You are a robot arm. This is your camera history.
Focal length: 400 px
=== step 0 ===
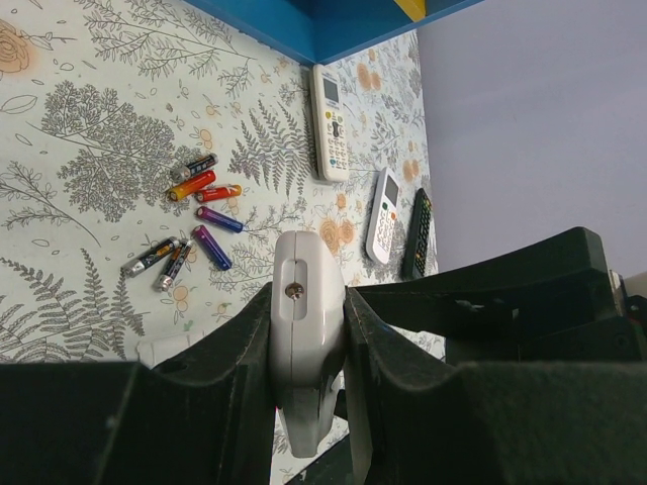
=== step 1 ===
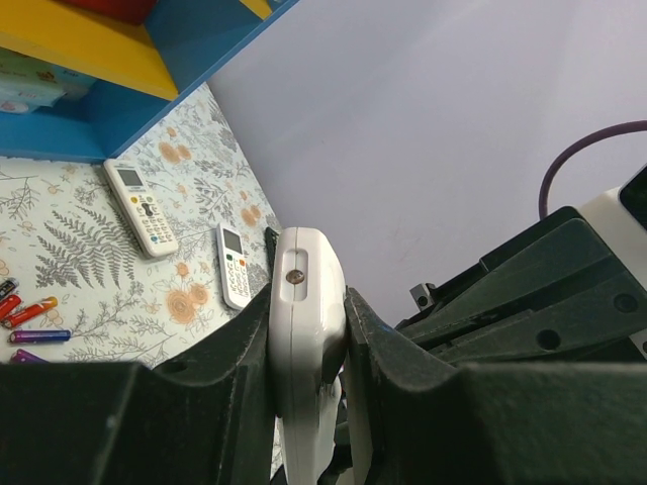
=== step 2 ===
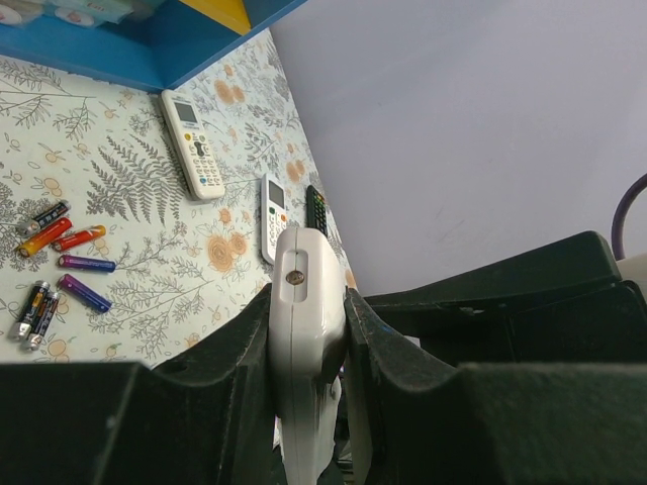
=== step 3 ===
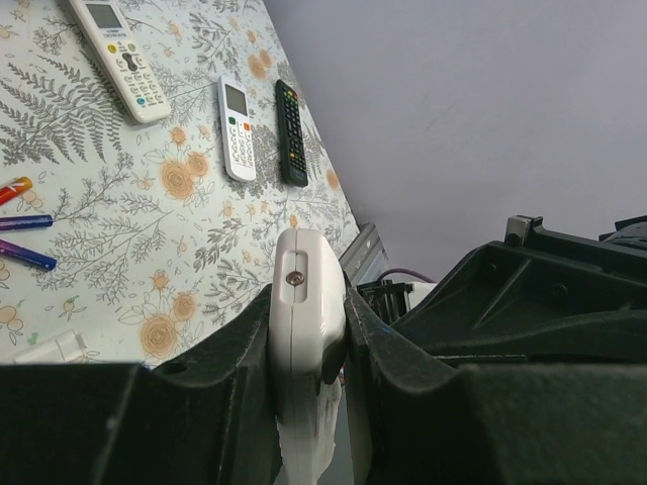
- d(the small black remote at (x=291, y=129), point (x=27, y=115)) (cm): 37.8
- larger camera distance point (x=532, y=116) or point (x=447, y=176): point (x=447, y=176)
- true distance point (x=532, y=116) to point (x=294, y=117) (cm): 39.0
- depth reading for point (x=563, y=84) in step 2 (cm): 65.3
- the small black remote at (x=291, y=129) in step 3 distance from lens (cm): 63.6
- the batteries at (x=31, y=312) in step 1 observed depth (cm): 32.5
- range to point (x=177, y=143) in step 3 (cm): 45.5
